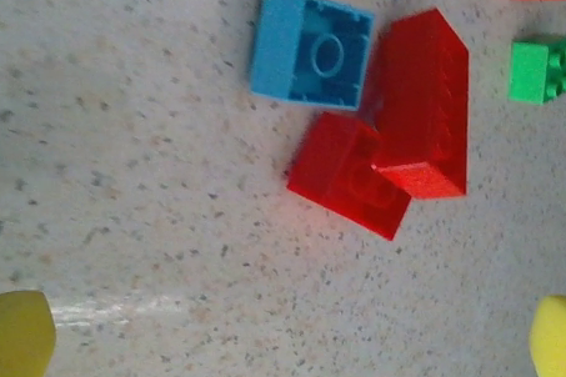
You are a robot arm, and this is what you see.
Scanning the photo bottom row first and moving up, which gets encountered earlier, the long red plastic brick at (331, 172) or the small blue studded plastic brick at (312, 40)?
Answer:
The long red plastic brick
Reading the image line by line, starting at the top like a page of text, which of the long red plastic brick at (331, 172) or the green lego at (542, 59) comes earlier?
Answer:
The green lego
Going left to right through the image, is the long red plastic brick at (331, 172) the first of the long red plastic brick at (331, 172) and the green lego at (542, 59) you would count?
Answer:
Yes
To crop this photo so the green lego at (542, 59) is cut out but the long red plastic brick at (331, 172) stays in, which side should be trimmed: left or right?
Answer:
Right
